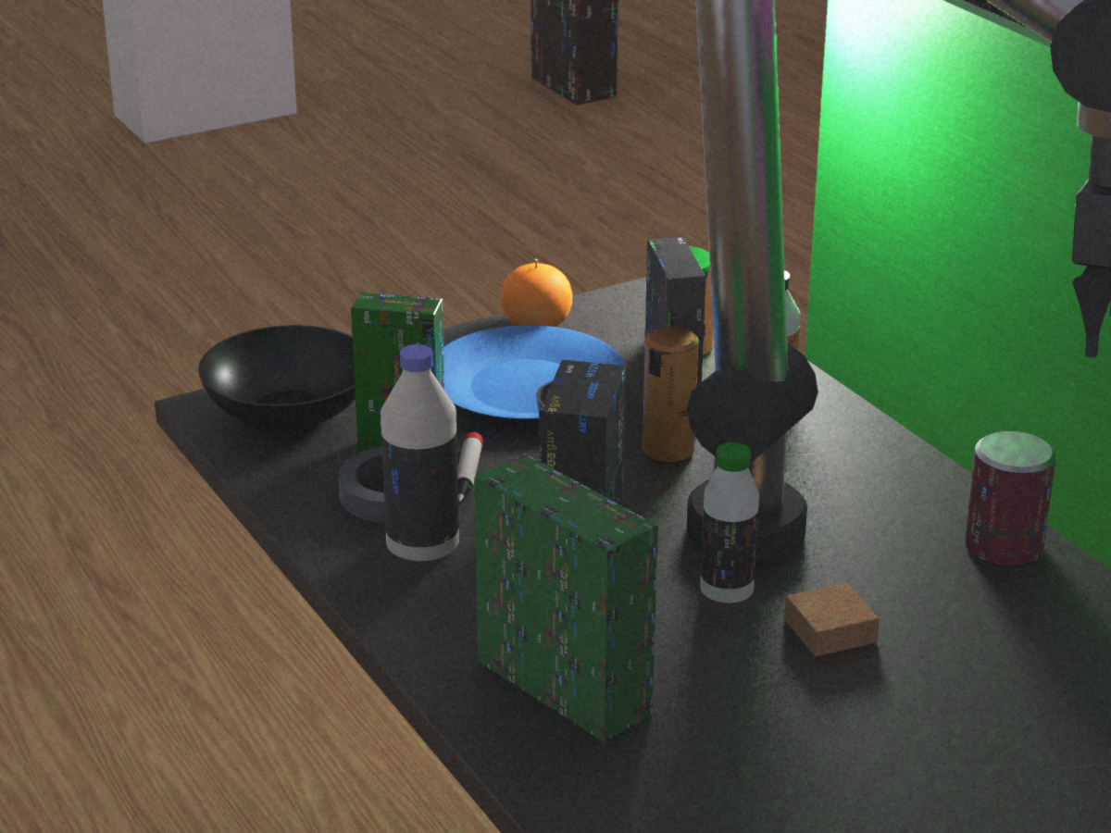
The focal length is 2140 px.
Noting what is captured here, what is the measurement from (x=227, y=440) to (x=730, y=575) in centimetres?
58.2

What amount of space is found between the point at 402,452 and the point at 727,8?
19.68 inches

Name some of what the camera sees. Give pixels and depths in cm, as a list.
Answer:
- plate (514,366): 235.5 cm
- bottle (419,462): 196.8 cm

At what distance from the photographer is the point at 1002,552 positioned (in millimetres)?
2001

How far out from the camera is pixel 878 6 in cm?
245.7

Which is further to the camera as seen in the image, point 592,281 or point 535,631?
point 592,281

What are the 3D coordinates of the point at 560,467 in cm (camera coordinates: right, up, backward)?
(0.5, -4.7, -195.4)

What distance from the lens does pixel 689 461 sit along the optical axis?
7.162 ft

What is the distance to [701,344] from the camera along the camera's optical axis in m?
2.185

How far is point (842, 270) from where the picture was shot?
2.650 m

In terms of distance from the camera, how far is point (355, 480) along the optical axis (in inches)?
82.74

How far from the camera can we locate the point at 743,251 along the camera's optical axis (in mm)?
1894

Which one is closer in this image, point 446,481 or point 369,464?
point 446,481

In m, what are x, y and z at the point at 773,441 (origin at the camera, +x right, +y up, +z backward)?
(0.200, -0.023, -1.960)

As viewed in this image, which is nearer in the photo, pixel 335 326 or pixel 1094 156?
pixel 1094 156

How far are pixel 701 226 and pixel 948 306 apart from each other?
213.6 centimetres

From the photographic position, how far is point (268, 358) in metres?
2.322

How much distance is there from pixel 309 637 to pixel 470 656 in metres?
1.413
